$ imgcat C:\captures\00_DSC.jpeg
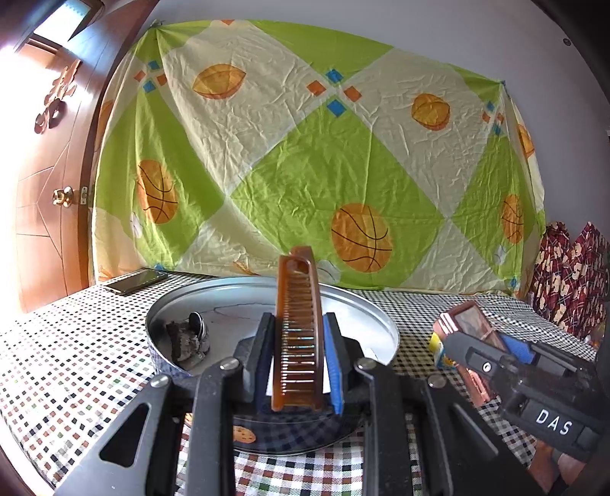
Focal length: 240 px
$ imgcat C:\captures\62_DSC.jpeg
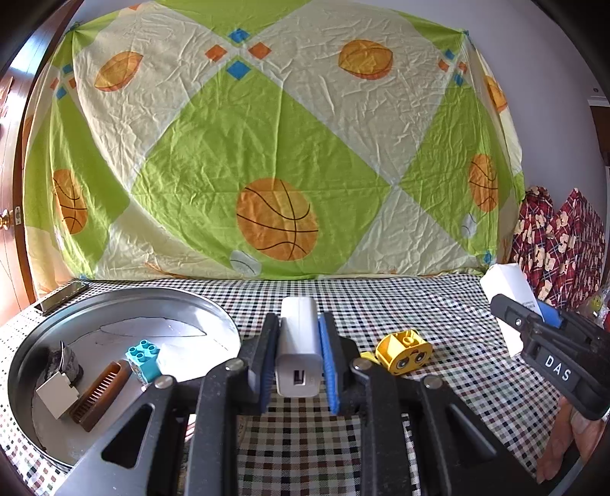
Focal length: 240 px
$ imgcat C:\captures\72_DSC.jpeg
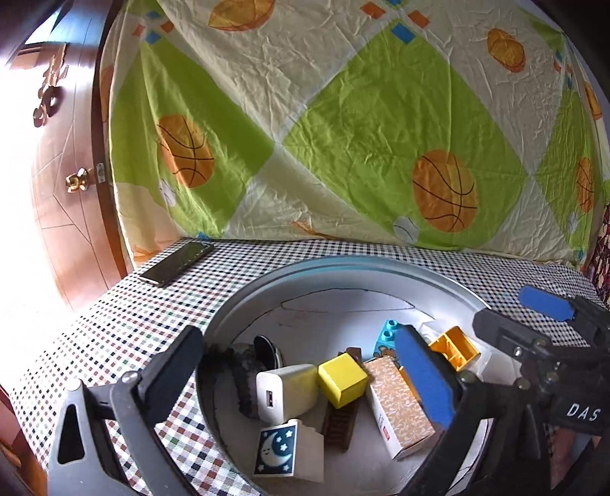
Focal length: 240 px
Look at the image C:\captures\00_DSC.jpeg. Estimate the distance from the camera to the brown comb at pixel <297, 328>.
115 mm
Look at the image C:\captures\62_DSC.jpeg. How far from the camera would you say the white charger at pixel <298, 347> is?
100 mm
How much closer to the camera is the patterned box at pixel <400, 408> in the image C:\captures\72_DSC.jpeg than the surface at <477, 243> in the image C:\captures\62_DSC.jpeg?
370 mm
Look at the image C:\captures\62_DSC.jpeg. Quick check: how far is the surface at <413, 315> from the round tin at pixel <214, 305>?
312 mm
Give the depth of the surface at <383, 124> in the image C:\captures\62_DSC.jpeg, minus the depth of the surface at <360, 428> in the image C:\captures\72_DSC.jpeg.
251 mm
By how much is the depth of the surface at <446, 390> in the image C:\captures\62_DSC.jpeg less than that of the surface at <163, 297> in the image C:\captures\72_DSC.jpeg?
251 mm
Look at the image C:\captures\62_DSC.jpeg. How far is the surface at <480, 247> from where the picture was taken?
494 mm
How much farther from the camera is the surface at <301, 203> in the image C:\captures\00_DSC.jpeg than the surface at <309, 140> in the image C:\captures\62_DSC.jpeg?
113 mm
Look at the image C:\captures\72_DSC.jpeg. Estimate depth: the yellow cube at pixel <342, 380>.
144 mm
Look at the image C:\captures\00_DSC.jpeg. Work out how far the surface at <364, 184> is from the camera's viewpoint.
495 mm
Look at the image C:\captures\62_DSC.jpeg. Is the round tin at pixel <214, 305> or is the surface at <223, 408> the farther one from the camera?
the round tin at pixel <214, 305>
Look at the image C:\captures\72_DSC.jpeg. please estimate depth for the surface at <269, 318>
255 mm
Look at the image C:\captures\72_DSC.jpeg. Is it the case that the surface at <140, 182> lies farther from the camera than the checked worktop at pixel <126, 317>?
yes
